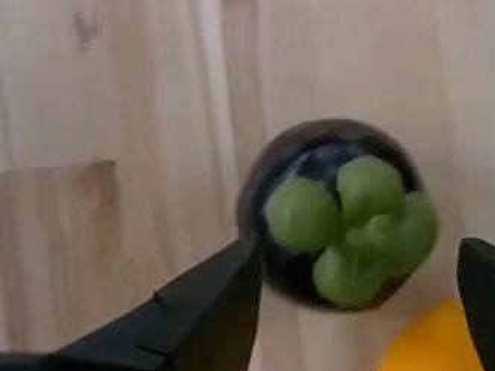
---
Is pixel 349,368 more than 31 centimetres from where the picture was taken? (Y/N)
N
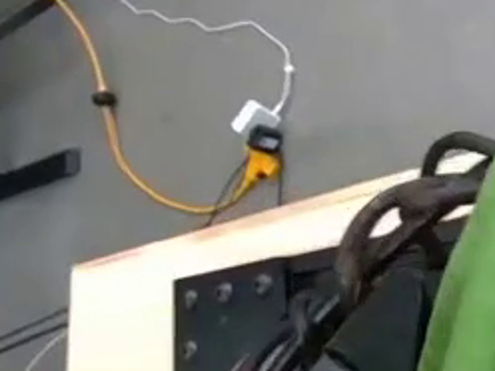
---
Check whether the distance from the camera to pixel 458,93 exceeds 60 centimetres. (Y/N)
Y
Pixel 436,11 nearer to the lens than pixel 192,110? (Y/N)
Y
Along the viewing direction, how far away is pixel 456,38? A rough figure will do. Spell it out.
One hundred twenty-one centimetres
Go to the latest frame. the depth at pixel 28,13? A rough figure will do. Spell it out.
Two hundred fifty-one centimetres
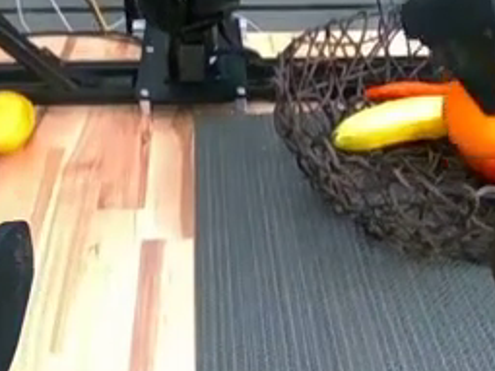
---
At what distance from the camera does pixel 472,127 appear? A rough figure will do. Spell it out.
Fifty-two centimetres
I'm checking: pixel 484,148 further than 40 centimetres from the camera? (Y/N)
Y
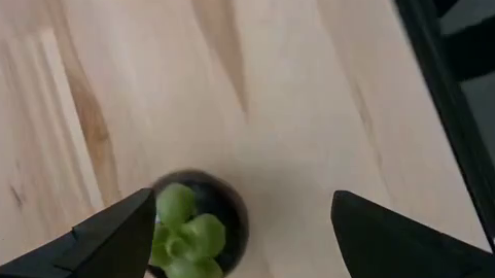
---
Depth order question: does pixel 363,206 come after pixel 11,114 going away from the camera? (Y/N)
N
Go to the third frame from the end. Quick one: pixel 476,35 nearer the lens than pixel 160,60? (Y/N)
Y
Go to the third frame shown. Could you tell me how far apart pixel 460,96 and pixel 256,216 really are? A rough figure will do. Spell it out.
Twenty centimetres
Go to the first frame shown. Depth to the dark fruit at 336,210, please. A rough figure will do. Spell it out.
Twelve centimetres
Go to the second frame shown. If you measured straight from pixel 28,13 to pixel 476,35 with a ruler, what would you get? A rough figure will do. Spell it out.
One hundred eighty-three centimetres
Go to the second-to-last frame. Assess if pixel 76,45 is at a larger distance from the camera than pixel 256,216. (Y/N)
Y
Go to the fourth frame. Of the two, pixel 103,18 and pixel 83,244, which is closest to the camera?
Pixel 83,244
